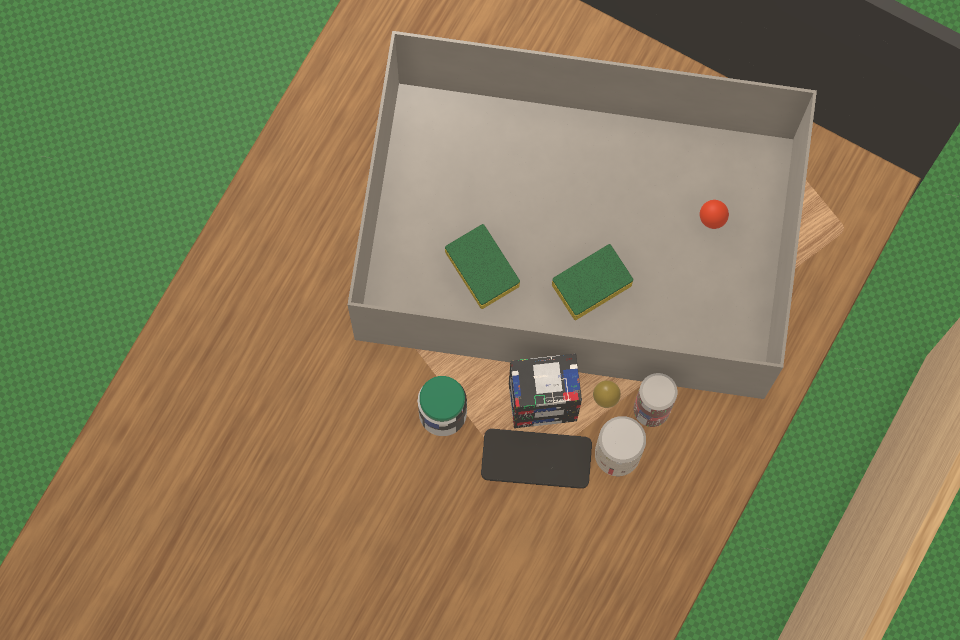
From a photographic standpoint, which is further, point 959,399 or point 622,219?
point 622,219

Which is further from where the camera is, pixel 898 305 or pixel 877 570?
pixel 898 305

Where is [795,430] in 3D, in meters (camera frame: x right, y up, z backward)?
(0.570, -0.200, -4.416)

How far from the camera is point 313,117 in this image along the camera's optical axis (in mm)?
3633

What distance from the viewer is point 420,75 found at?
3591mm

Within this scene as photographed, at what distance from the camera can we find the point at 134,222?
4498 mm

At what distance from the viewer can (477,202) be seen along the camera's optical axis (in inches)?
141.78

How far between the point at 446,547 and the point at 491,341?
30.6 cm

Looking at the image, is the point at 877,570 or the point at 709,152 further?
the point at 709,152

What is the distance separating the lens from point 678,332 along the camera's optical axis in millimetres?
3558

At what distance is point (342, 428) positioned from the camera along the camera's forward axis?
11.570 ft

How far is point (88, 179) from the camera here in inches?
177.79

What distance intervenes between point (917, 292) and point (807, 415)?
310 mm

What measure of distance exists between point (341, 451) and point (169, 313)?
0.33 meters

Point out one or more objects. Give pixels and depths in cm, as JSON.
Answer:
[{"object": "ball", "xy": [714, 214], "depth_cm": 355.5}, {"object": "phone", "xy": [536, 458], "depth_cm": 350.9}]

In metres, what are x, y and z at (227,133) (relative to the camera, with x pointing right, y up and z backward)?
(-0.469, 0.346, -4.537)

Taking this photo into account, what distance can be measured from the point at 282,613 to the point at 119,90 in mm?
1433

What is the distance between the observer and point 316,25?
458.6cm
